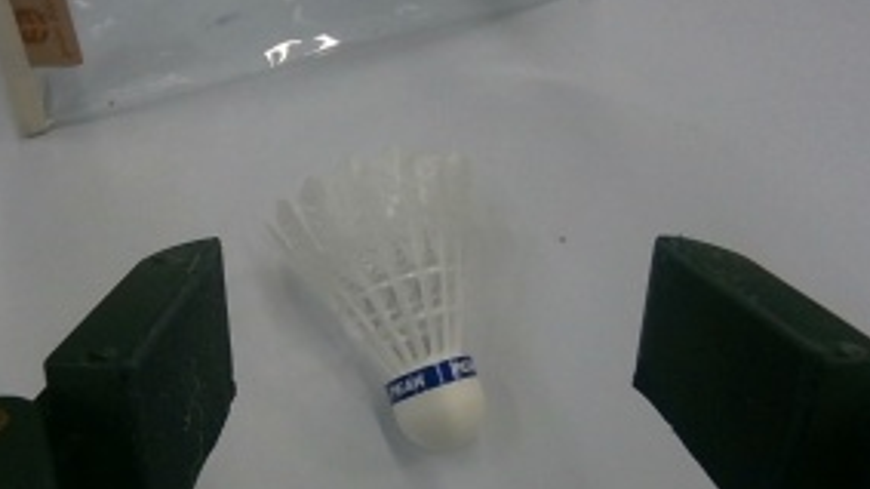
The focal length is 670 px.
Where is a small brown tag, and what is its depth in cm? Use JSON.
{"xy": [38, 4], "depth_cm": 21.8}
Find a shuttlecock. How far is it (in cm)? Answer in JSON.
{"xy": [370, 229], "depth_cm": 18.9}
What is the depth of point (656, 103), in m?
0.266
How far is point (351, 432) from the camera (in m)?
0.200
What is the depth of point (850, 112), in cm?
26.4
